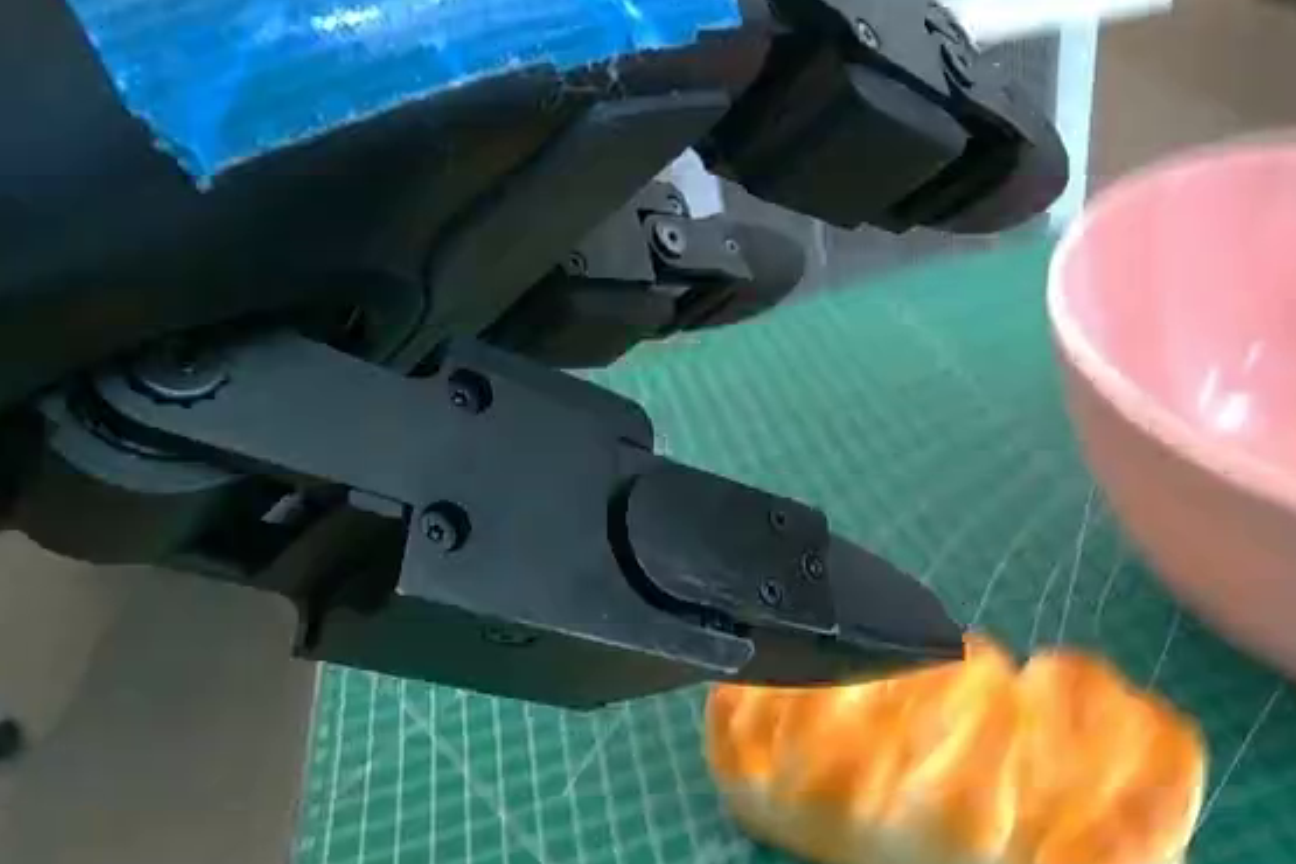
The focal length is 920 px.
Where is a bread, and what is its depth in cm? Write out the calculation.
Position in the image: (1019, 802)
Opposite edges: (709, 728), (1191, 831)
Size in the image = √((1191 - 709)² + (831 - 728)²) = 493 px
True size ≈ 10.6 cm
Distance = focal length × true size / size in the image = 920 × 10.6 / 493 = 19.8 cm
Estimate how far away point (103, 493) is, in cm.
6.1
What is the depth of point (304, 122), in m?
0.056
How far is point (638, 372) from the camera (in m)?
0.429
